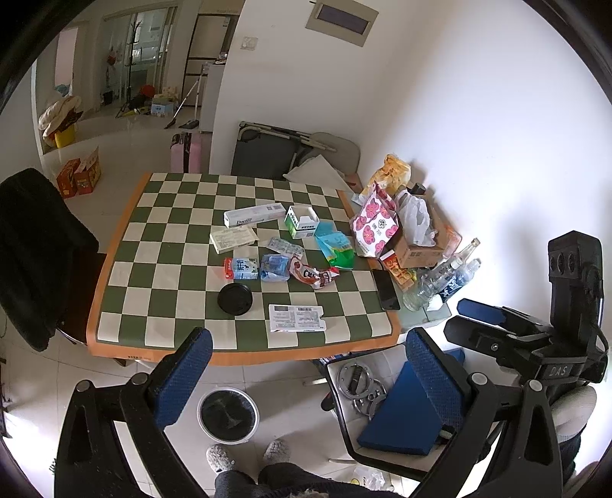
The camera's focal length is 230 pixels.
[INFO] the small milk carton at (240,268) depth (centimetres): 58
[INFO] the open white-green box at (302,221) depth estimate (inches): 28
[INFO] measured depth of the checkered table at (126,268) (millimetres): 485
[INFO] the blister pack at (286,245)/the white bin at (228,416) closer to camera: blister pack
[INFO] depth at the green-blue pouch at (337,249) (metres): 0.73
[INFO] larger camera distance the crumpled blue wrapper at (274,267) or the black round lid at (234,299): crumpled blue wrapper
